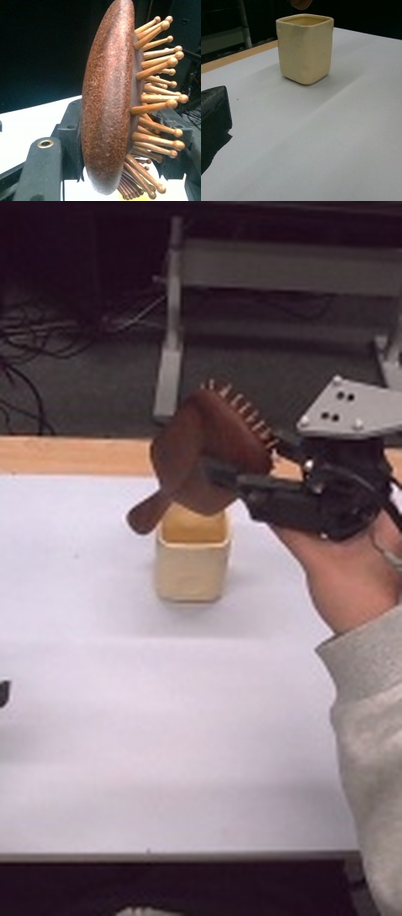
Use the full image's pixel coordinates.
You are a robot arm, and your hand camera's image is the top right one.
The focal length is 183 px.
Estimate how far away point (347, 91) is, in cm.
33.2
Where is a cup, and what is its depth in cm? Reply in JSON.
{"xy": [305, 48], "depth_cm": 29.9}
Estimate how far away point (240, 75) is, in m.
0.390
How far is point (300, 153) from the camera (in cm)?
22.1
